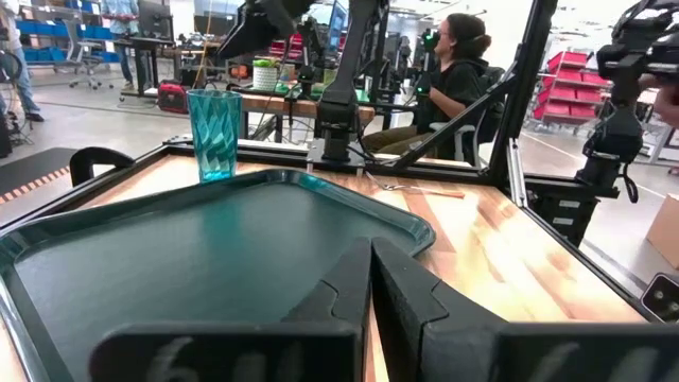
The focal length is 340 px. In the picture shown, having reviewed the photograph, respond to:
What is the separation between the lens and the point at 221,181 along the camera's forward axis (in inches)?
23.06

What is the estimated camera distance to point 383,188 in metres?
0.68

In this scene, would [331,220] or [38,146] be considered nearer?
[331,220]

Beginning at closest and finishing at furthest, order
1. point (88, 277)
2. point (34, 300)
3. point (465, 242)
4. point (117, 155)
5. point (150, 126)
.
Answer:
point (34, 300) < point (88, 277) < point (465, 242) < point (117, 155) < point (150, 126)

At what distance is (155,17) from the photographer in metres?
4.63

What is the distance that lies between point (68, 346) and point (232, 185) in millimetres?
359

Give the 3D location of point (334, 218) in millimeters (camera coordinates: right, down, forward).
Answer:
(-11, 38, 539)

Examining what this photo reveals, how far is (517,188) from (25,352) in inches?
29.38

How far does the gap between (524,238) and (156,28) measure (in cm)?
555.6

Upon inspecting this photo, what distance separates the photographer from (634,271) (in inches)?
89.03

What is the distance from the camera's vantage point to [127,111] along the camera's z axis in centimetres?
440.3

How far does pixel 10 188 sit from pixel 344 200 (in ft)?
8.85

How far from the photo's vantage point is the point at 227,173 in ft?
2.07

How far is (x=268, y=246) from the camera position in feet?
1.44

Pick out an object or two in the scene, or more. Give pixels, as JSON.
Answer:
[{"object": "person", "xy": [451, 68]}]

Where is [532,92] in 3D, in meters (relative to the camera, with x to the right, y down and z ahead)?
(0.393, -0.208, 0.705)

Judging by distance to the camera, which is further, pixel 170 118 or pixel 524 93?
pixel 170 118

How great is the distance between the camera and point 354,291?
0.225 feet
